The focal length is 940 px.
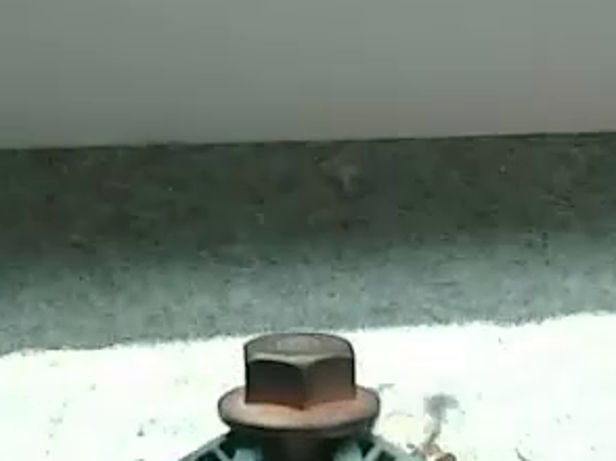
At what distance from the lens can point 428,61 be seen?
0.493 metres

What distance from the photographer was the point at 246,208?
1.515 feet

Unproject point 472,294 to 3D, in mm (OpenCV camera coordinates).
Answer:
(75, 29, 427)

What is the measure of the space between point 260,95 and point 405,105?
78 mm

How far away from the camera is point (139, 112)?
1.592 feet

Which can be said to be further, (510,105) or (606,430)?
(510,105)

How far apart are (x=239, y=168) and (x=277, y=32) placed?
70 mm

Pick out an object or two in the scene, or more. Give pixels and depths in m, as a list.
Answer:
- bolt (296, 424): 0.117 m

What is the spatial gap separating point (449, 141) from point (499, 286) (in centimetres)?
11.2

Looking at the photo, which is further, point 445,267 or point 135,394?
point 445,267

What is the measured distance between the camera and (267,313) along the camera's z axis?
16.09 inches

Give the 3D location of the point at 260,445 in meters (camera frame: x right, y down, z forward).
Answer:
(-0.006, 0.028, 0.120)

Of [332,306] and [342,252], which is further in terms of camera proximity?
[342,252]

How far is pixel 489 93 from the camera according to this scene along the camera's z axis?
20.09 inches

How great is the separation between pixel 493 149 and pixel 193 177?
0.163 metres

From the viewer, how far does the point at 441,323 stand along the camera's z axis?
41.2 cm

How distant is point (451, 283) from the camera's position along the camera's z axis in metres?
0.432

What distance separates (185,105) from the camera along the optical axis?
488mm
